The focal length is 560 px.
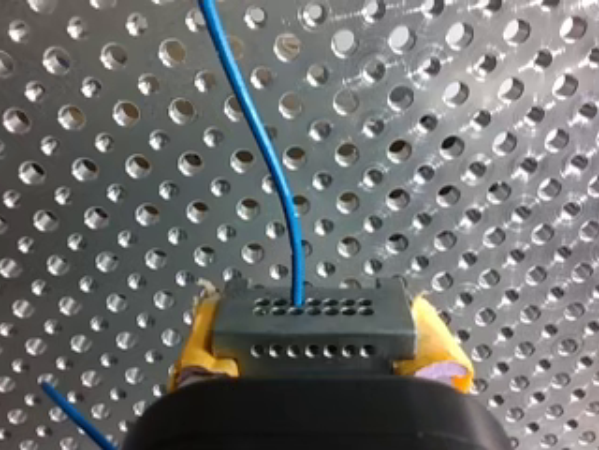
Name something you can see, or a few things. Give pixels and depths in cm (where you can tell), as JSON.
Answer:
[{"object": "perforated table", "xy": [511, 141], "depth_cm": 21.8}, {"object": "blue cable", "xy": [266, 141]}, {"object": "grey connector", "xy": [313, 319], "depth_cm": 11.5}]

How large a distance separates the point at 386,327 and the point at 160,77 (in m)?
0.133

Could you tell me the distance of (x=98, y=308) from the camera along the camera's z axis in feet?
0.797

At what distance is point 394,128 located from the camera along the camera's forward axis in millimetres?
213

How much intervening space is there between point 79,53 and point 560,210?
193 mm

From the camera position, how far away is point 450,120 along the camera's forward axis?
212 millimetres

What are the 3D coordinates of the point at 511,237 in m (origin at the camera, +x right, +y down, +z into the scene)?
(0.089, 0.005, 0.235)

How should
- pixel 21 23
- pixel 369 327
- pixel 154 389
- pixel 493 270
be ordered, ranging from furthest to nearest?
pixel 154 389 → pixel 493 270 → pixel 21 23 → pixel 369 327

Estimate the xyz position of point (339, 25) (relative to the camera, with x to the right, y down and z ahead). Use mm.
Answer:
(14, -69, 196)

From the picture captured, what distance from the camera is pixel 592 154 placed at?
220 mm

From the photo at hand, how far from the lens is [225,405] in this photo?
0.263 feet

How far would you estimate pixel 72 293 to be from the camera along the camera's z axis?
0.783ft

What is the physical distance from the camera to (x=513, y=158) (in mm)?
220

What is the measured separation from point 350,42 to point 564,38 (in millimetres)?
75

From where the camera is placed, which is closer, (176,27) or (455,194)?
(176,27)

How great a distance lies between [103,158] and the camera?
0.214 metres

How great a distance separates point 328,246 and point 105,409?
13.6 cm

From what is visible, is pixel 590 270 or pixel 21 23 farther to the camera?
pixel 590 270
